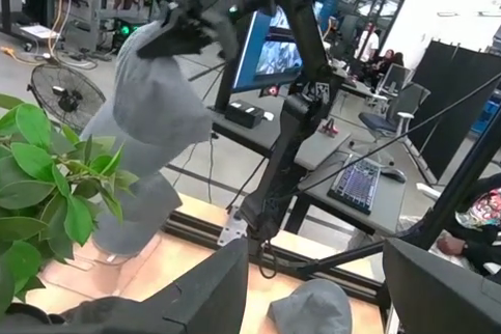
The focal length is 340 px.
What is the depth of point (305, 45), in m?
0.576
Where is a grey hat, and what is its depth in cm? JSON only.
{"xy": [311, 318], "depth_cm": 70.7}
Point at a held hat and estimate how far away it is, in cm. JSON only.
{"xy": [148, 104], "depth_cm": 44.4}
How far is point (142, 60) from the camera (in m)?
0.439
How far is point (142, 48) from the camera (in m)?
0.433
